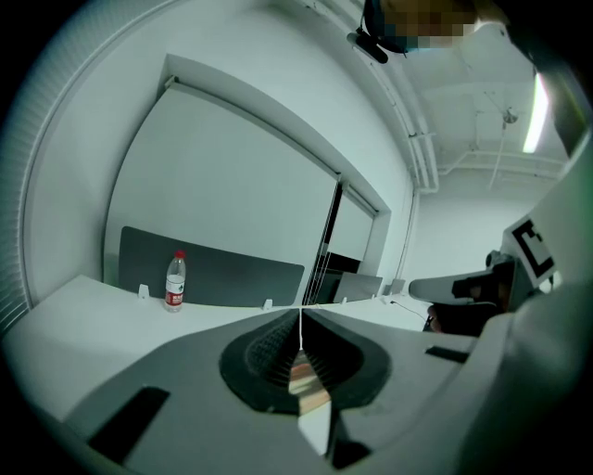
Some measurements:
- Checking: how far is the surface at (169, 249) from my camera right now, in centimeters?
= 38.4
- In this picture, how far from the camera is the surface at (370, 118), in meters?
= 1.049
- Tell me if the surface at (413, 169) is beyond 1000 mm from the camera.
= yes
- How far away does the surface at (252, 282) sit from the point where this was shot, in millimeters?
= 582
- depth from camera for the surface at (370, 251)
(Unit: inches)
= 59.3
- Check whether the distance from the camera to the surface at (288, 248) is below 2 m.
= yes
